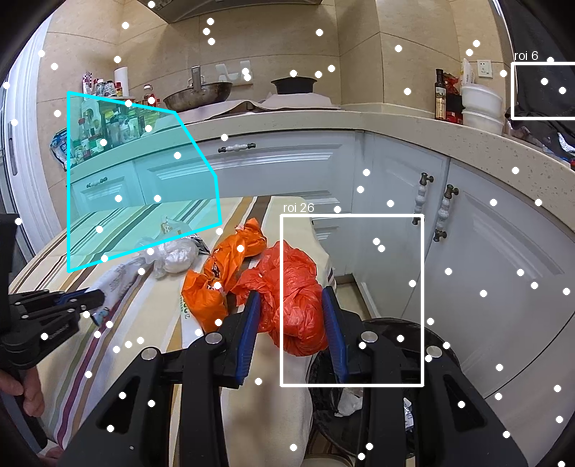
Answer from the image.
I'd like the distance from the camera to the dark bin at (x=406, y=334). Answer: about 35.4 cm
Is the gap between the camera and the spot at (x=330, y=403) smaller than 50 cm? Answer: yes
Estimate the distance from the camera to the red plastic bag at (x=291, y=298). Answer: about 11.5 cm
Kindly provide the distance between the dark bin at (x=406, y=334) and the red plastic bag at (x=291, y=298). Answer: about 35.7 cm
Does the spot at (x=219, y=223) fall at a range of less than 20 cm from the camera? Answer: no
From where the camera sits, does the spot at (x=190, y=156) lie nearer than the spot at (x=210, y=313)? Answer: no
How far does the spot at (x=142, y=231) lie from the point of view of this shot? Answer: about 36.3 cm
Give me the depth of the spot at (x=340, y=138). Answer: about 65.3 cm
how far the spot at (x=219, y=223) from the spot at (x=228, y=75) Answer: about 97.4 cm
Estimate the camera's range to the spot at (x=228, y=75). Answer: about 85.7 cm
